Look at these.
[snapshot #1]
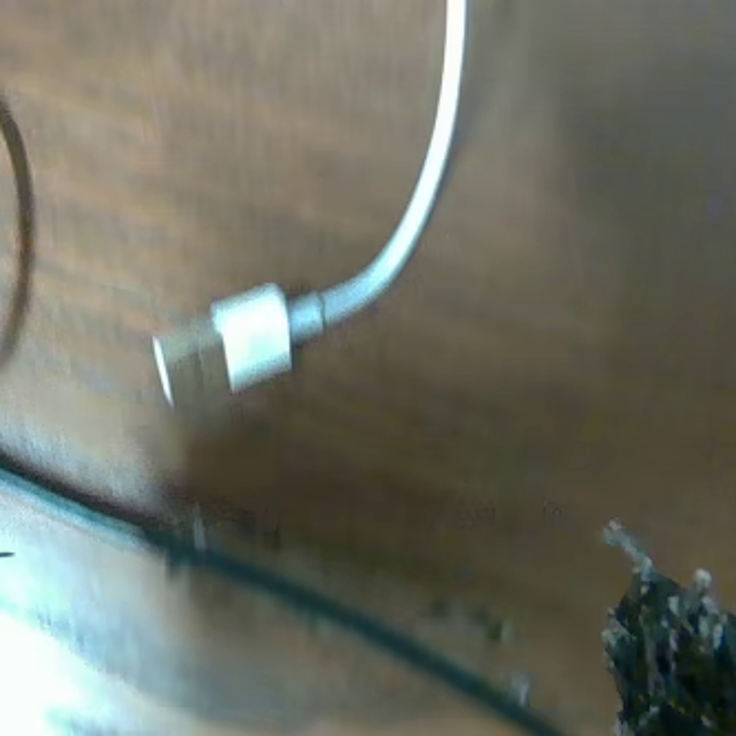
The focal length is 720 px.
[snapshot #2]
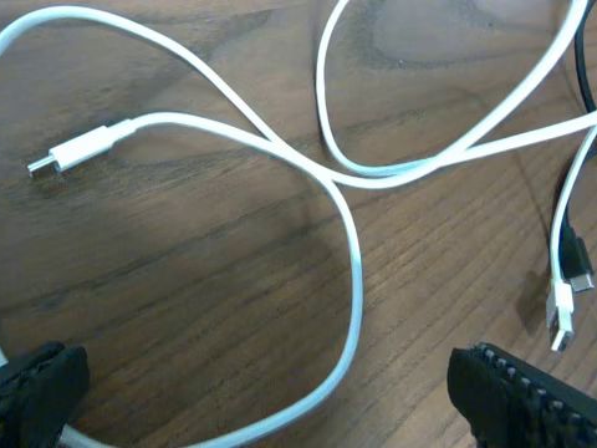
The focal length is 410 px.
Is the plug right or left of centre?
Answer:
right
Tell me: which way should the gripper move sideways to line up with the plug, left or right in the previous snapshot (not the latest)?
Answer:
left
